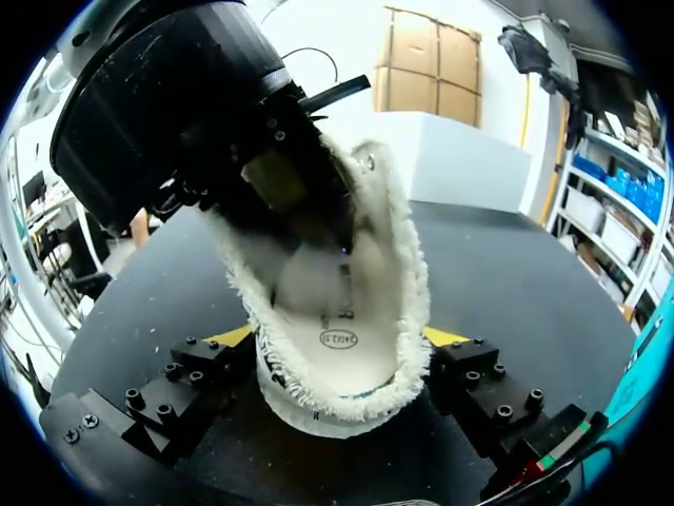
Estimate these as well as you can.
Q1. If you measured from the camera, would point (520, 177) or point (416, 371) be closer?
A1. point (416, 371)

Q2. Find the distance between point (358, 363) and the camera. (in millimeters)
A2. 85 mm

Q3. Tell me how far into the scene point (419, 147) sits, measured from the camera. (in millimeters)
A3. 294 mm

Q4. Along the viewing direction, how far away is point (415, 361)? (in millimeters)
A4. 73 mm

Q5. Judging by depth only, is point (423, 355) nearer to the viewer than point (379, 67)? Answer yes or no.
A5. yes

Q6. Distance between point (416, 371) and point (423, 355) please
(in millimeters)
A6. 7 mm

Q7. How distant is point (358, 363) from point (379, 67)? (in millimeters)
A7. 1516 mm

